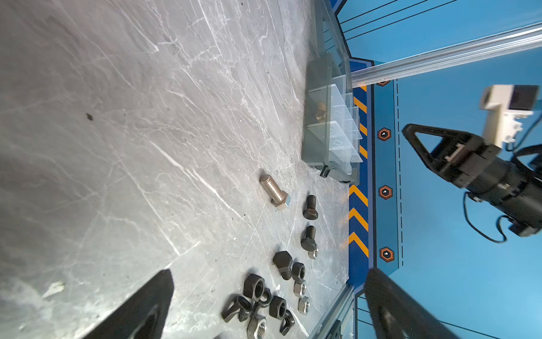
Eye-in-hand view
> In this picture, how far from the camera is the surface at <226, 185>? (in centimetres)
20.9 centimetres
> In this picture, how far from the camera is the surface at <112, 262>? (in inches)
5.0 inches
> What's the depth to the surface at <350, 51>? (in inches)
26.5 inches
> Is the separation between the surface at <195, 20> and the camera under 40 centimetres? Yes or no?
yes
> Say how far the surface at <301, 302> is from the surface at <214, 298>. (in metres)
0.211 metres
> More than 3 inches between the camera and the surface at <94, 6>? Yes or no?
yes
